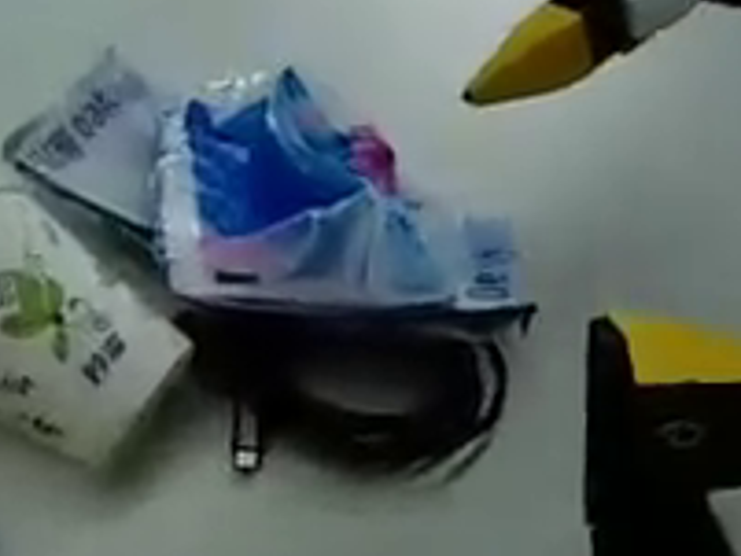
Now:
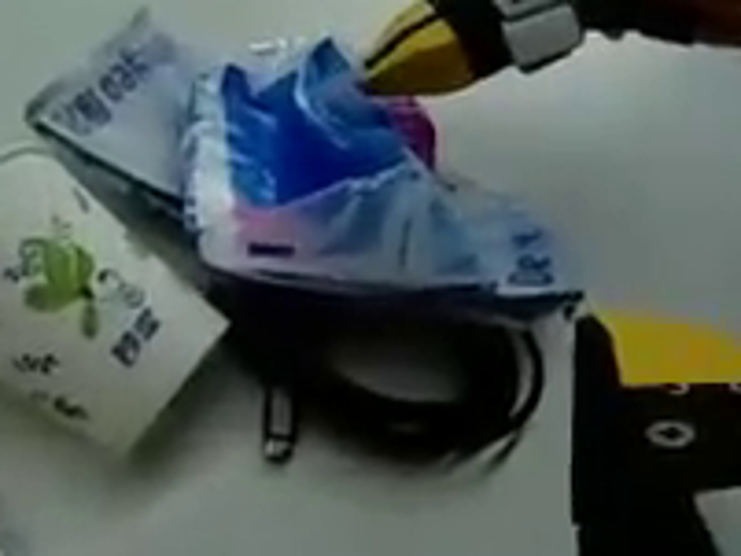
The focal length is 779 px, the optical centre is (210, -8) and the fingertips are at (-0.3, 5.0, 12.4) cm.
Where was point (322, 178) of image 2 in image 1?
[284, 208]
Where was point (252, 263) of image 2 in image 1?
[219, 290]
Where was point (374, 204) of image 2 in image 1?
[334, 230]
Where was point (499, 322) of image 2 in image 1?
[459, 336]
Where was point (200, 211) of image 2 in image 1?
[169, 242]
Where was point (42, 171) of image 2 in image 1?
[16, 208]
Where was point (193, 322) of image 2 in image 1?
[158, 344]
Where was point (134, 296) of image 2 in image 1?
[102, 321]
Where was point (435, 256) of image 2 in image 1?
[397, 276]
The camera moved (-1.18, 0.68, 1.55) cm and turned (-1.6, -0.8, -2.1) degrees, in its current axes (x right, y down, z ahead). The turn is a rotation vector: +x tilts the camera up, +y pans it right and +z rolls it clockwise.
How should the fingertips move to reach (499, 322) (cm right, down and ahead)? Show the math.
Same point in image 1: (459, 336)
Lens distortion: too large to triangulate
Estimated depth ≈ 25.0 cm
Right of the camera ≈ 10.5 cm
Down from the camera ≈ 12.0 cm
From the fingertips = (right, down, depth) − fingertips = (10.5, 12.0, 25.0) − (-0.3, 5.0, 12.4) = (10.8, 7.0, 12.6) cm
Would the fingertips close on that exact spot? no
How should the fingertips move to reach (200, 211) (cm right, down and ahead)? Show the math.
Same point in image 1: (169, 242)
Lens distortion: too large to triangulate
Estimated depth ≈ 24.6 cm
Right of the camera ≈ -0.3 cm
Down from the camera ≈ 7.1 cm
From the fingertips = (right, down, depth) − fingertips = (-0.3, 7.1, 24.6) − (-0.3, 5.0, 12.4) = (0.0, 2.1, 12.2) cm
Would the fingertips close on that exact spot? no
